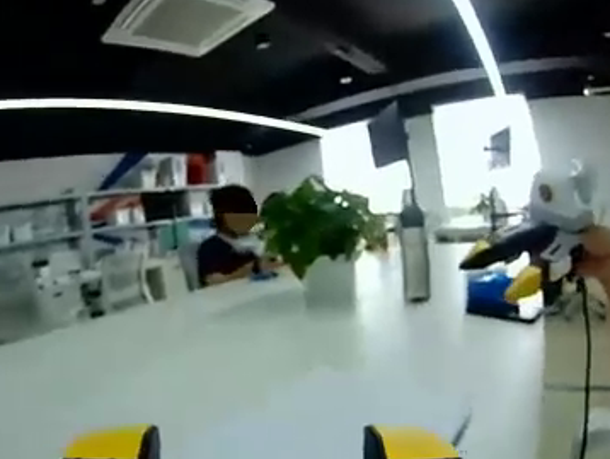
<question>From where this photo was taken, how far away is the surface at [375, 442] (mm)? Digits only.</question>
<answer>90</answer>
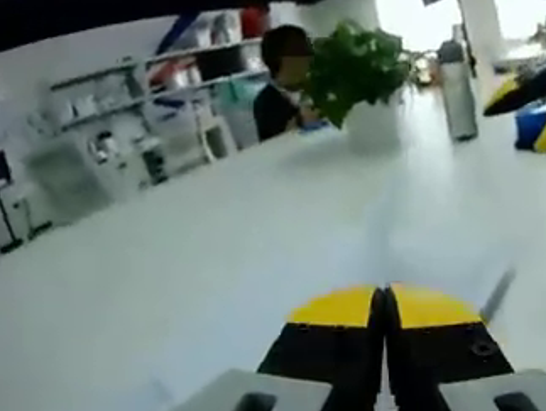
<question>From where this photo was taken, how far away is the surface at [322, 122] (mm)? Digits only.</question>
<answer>1530</answer>
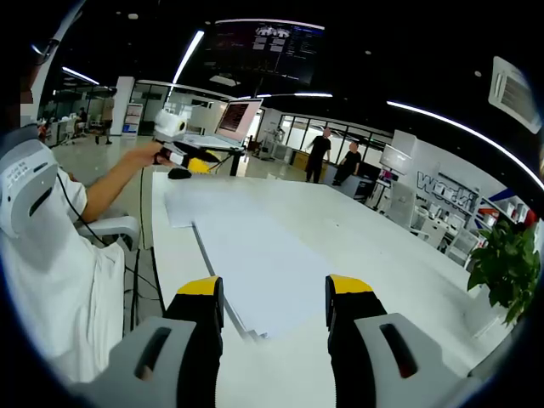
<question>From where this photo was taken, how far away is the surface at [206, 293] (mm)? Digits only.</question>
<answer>80</answer>
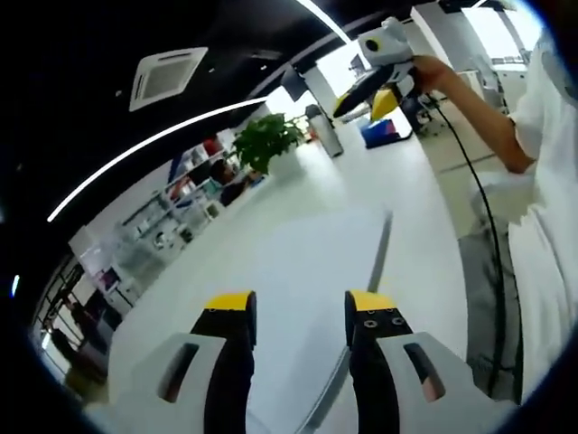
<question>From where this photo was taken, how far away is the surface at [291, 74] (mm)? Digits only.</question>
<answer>1748</answer>
